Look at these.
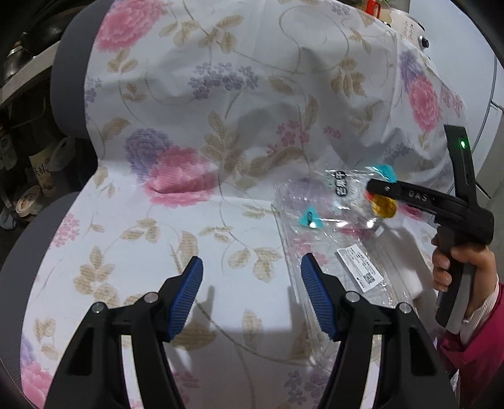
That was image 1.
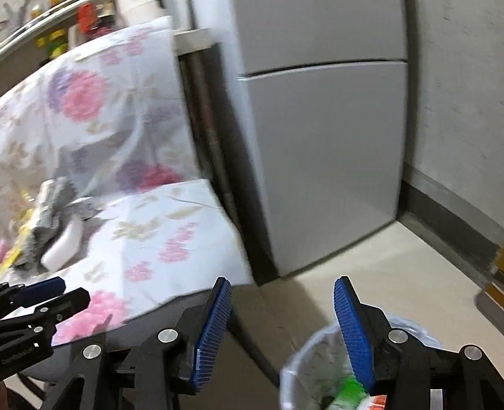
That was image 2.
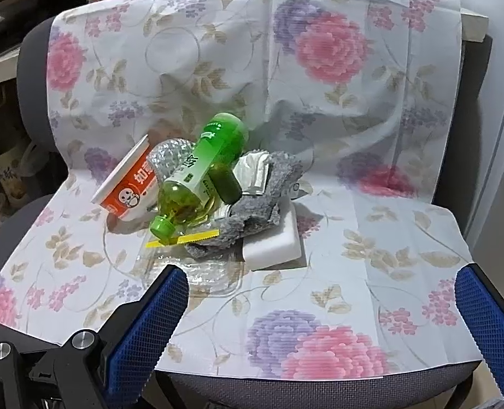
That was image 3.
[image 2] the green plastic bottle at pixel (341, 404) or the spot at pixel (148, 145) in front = the green plastic bottle at pixel (341, 404)
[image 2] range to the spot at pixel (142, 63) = 44.4 centimetres
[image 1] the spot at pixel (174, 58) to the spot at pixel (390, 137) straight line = 33.3 centimetres
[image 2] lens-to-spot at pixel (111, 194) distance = 53.0 centimetres
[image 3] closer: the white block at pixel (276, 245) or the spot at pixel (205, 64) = the white block at pixel (276, 245)
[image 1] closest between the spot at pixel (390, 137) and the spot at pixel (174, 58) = the spot at pixel (174, 58)
